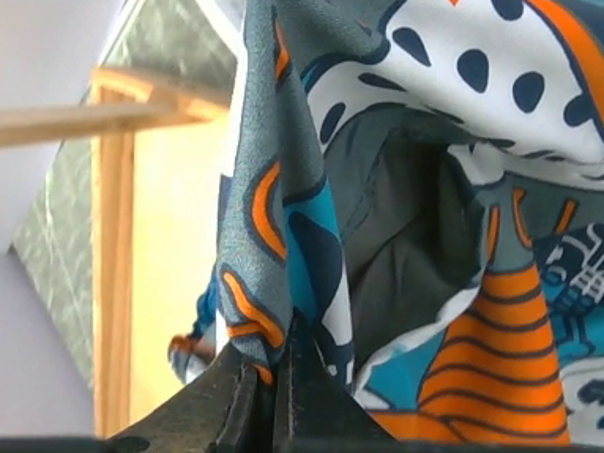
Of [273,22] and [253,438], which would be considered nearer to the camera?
[253,438]

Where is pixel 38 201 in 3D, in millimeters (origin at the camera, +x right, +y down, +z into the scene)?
(-380, -36, 891)

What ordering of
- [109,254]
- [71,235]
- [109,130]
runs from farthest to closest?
[71,235]
[109,254]
[109,130]

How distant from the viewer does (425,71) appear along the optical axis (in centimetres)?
15.6

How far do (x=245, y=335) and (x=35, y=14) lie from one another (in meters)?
0.62

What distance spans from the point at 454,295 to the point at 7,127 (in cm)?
39.0

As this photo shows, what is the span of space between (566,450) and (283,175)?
95 millimetres

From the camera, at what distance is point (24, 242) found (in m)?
0.95

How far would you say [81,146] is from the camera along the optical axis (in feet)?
2.60

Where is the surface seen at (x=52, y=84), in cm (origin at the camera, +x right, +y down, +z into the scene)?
(-29.3, -16.7, 73.2)

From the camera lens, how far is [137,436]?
0.246ft

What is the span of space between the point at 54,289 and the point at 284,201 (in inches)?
34.36

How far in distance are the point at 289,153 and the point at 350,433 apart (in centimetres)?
6.9

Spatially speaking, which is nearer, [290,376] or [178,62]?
[290,376]

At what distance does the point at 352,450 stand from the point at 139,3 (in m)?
0.70

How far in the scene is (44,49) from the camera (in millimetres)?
681

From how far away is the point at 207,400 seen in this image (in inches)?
3.55

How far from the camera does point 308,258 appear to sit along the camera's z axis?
0.456 ft

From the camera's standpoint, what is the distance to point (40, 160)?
841 mm

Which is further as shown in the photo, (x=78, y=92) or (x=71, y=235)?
(x=71, y=235)

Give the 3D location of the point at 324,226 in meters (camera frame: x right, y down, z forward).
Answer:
(0.005, 0.000, 0.139)

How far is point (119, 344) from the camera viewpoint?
0.80m

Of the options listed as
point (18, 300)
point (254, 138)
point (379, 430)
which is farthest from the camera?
point (18, 300)
